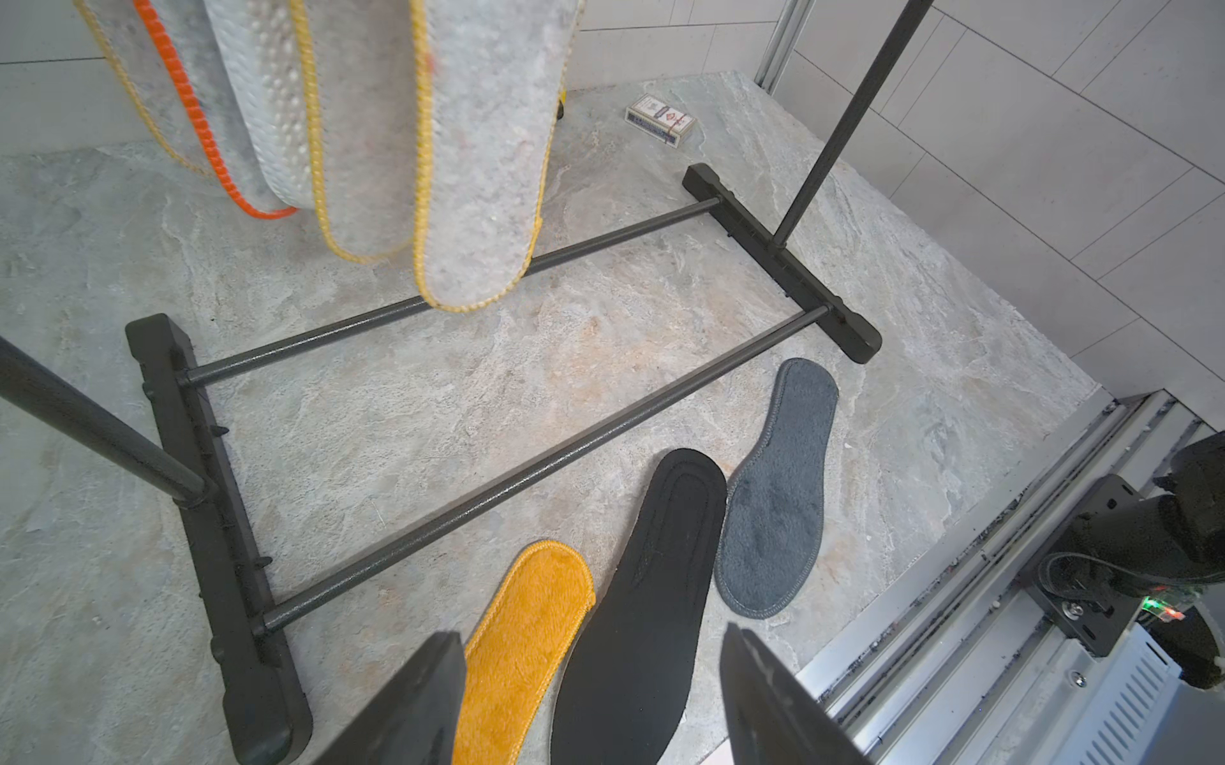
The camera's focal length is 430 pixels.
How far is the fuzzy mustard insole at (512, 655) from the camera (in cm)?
26.8
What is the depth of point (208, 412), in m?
0.309
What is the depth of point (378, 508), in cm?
30.2
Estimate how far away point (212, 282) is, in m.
0.361
